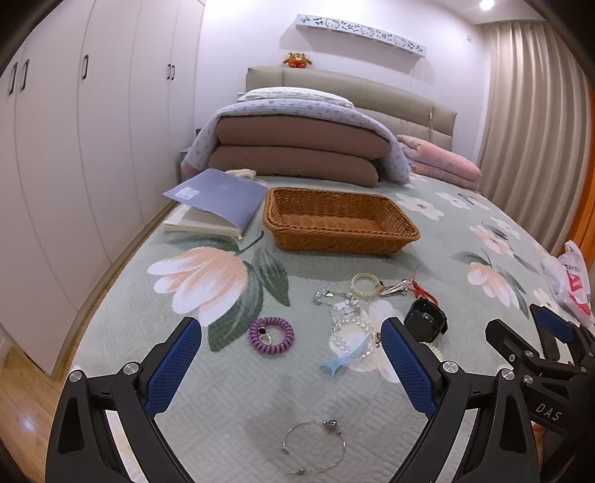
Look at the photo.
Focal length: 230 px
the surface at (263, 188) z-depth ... 0.62m
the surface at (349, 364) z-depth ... 0.24m
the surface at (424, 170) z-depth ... 1.25m
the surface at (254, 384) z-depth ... 0.21m
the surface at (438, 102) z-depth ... 1.53m
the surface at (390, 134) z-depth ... 0.73m
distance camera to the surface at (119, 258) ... 1.06m
